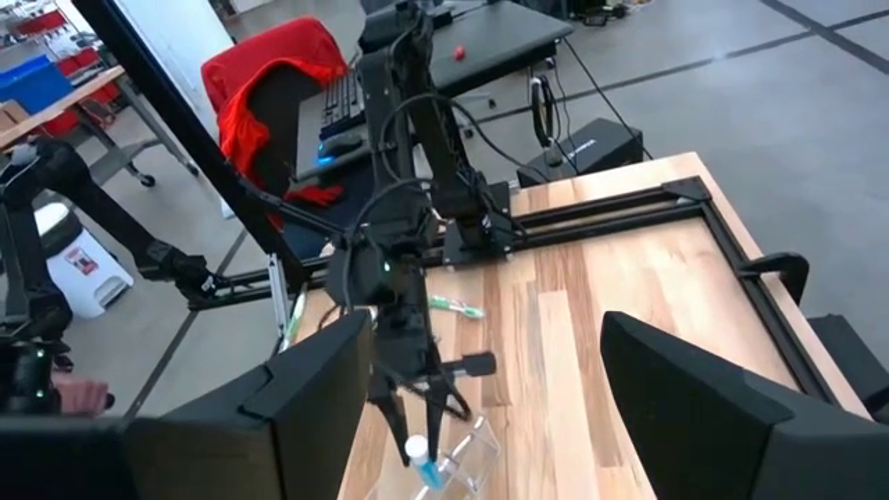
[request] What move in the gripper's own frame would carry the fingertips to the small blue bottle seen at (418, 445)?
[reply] 0.037 meters left; 0.281 meters down; 0.254 meters forward
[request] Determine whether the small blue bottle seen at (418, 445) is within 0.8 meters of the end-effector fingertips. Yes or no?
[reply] yes
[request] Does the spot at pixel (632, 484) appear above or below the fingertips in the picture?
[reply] below
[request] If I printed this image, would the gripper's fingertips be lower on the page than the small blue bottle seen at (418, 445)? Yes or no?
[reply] no
